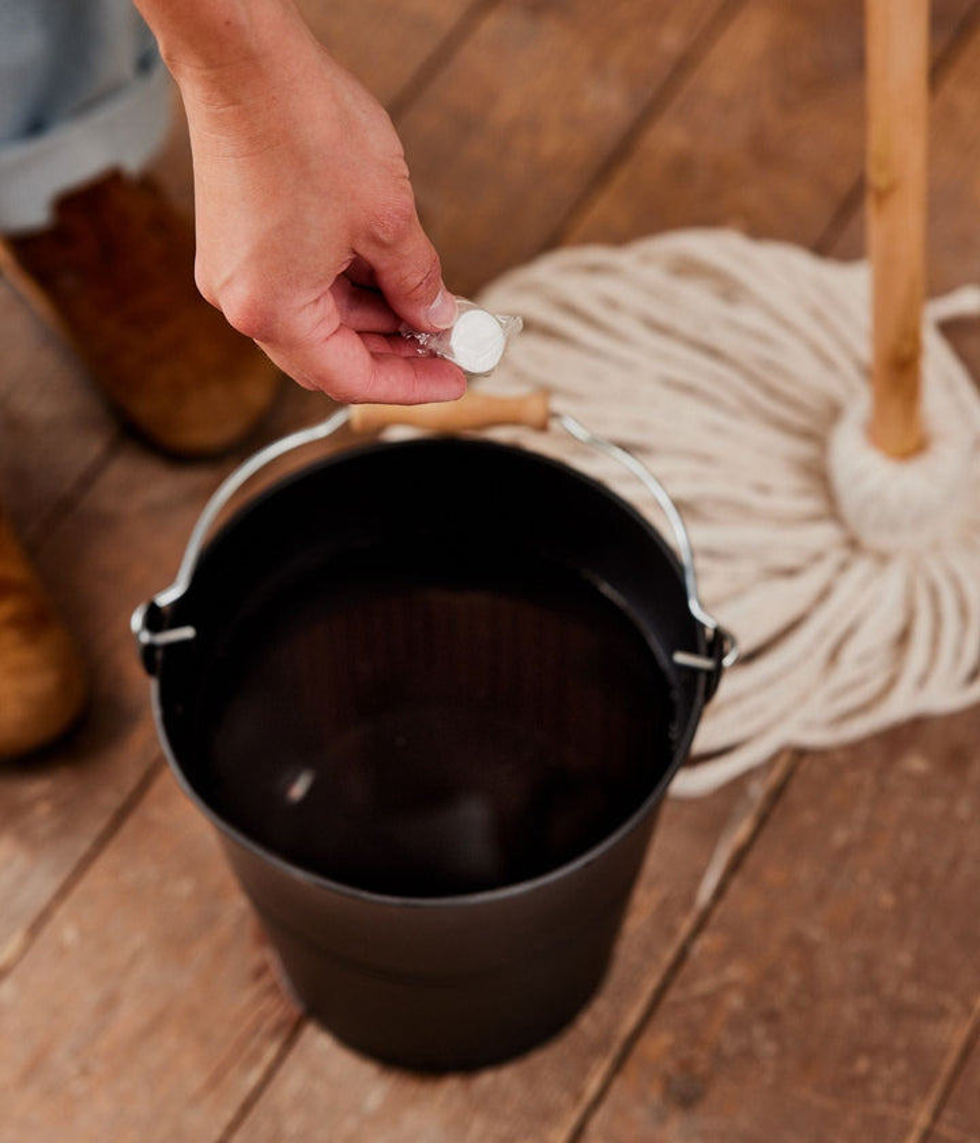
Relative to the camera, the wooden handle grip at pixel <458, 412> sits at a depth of 1.2 m.
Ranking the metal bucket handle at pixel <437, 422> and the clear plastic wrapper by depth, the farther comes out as the metal bucket handle.
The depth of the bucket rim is 1.1 m.
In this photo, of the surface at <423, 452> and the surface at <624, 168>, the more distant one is the surface at <624, 168>.
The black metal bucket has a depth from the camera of 1.2 m.
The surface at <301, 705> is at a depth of 1.2 m.
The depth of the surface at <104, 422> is 1.5 m.
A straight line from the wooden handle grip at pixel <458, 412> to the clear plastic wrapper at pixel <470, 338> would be 0.2 m long.
